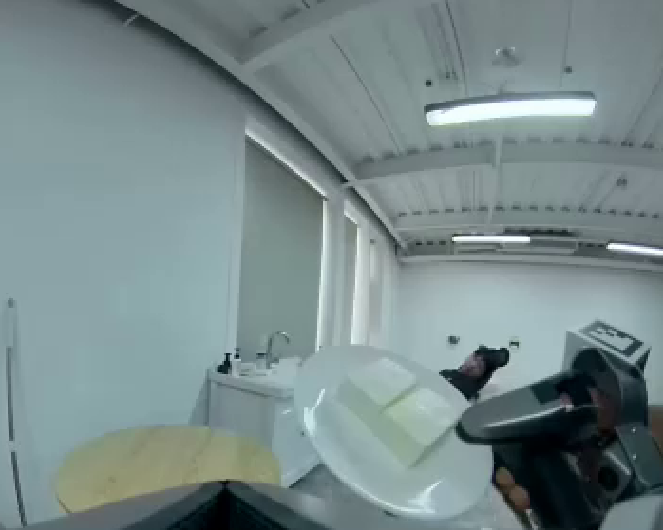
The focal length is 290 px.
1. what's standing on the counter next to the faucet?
a few small bottles
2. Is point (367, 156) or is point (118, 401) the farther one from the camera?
Point (367, 156)
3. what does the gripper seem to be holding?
it looks like it's holding a white plate with pale blocks on it.
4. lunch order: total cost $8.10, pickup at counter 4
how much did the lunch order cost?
$8.10
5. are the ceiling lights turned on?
yes, the ceiling lights are on.
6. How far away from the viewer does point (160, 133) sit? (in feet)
3.8 feet
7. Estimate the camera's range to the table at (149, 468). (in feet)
1.5 feet
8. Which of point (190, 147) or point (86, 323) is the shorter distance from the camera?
Point (86, 323)
